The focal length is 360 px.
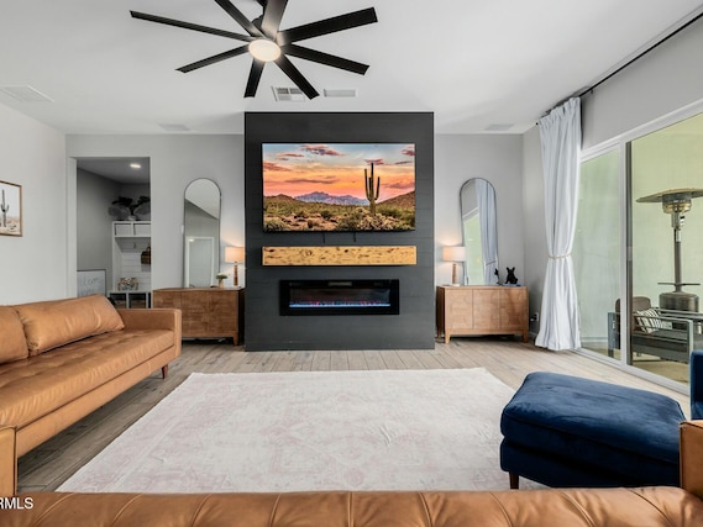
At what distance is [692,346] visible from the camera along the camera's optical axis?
9.61 ft

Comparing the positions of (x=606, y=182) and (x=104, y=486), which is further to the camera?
(x=606, y=182)

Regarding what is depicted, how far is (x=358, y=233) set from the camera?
438 cm

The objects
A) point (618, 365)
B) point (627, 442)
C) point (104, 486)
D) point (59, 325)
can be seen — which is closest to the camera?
point (627, 442)

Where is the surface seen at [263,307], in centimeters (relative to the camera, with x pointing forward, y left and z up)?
(430, 107, -54)

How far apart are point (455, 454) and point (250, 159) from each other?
3.72 m

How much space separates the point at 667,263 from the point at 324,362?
3.22 m

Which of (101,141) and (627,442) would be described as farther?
(101,141)

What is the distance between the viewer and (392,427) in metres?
2.23

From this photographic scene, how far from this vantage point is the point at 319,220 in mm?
4318

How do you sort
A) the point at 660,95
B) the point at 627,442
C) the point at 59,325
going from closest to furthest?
1. the point at 627,442
2. the point at 59,325
3. the point at 660,95

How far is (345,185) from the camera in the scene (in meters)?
4.34

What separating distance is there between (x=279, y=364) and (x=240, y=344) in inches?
46.1

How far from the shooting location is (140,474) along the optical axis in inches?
67.7

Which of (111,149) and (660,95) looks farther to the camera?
(111,149)

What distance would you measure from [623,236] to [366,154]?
278 centimetres

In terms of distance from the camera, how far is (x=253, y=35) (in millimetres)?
2414

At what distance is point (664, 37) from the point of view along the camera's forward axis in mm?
2920

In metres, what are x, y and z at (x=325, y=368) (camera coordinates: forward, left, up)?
(3.54, 0.26, -1.04)

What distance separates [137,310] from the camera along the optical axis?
10.7ft

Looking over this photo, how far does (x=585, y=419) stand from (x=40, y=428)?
2512 millimetres

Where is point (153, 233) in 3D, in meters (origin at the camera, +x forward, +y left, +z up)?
(5.07, 2.85, 0.43)

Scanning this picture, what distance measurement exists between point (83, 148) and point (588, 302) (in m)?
6.94
